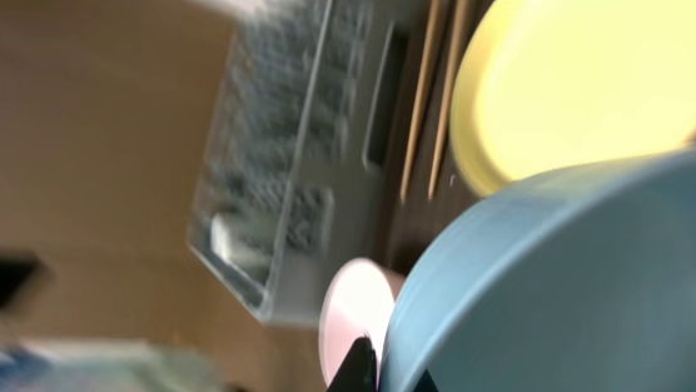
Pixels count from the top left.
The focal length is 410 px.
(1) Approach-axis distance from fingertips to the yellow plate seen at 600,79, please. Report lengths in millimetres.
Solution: 180 mm or so.
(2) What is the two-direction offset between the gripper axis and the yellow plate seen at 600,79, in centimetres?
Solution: The alignment correction needed for the yellow plate seen at 600,79 in the end effector's frame is 12.9 cm to the right and 4.9 cm up.
